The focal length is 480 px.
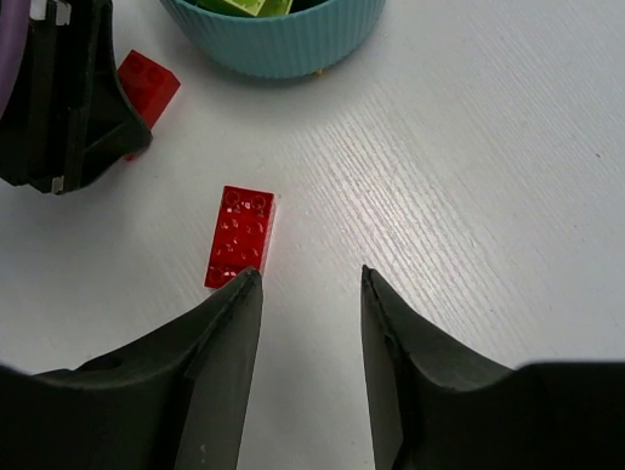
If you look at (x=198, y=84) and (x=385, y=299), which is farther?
(x=198, y=84)

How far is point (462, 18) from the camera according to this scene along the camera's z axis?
0.316m

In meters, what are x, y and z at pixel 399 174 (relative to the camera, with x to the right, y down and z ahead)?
(0.057, -0.040, 0.308)

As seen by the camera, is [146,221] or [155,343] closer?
[155,343]

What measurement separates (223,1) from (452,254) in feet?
0.643

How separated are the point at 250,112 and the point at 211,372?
9.95 inches

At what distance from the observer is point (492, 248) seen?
300mm

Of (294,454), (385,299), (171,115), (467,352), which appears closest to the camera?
(467,352)

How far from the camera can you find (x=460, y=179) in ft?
1.003

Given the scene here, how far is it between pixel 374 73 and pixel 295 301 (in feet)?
0.524

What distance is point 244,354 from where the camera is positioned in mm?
123

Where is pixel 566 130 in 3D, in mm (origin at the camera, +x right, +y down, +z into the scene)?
(168, -69, 305)

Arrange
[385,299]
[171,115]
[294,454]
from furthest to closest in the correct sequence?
[171,115]
[294,454]
[385,299]

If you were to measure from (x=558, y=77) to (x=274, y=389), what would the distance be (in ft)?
0.907

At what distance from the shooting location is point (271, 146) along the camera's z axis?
1.031 ft

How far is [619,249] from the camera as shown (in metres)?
0.296

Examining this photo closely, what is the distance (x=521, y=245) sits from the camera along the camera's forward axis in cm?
29.9

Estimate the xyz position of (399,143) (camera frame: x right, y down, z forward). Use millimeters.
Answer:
(58, -60, 310)

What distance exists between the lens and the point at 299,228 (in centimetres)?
30.8

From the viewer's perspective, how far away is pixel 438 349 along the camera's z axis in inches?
3.33

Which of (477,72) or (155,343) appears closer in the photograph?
(155,343)

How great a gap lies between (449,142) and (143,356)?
269 millimetres

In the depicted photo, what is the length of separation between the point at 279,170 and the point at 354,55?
0.307 feet
